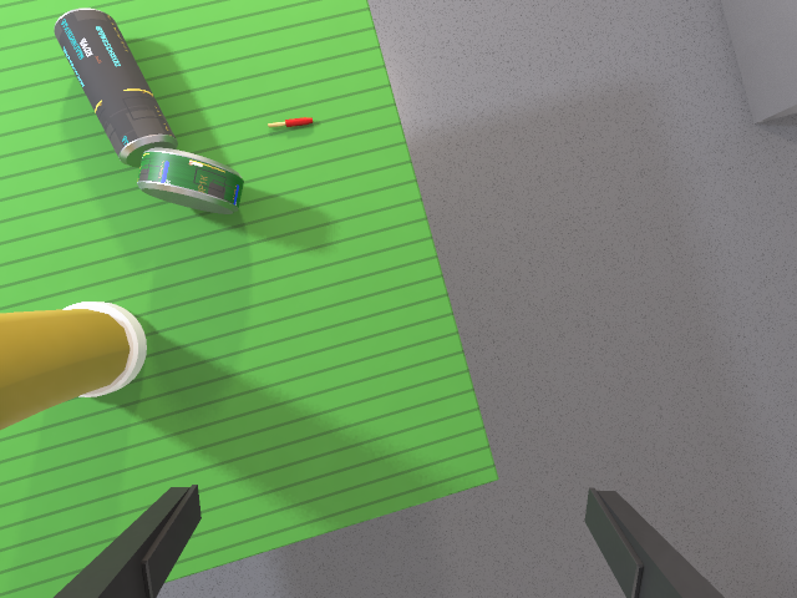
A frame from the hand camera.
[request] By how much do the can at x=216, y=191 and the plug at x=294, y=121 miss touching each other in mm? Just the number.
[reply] 64
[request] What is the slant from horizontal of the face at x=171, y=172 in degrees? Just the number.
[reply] 2
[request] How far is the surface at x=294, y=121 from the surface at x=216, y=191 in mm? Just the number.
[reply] 121
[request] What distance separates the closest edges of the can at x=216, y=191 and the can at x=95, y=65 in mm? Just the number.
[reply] 9
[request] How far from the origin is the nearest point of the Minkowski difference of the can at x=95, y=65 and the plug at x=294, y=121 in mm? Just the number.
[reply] 87
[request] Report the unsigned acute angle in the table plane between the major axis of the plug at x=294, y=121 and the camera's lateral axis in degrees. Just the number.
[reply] 9
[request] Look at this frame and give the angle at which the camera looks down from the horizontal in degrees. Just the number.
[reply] 86
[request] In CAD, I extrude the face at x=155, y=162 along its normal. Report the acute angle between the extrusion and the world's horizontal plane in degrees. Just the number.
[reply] 65
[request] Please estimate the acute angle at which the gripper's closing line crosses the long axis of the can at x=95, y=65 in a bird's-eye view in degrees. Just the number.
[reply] 62
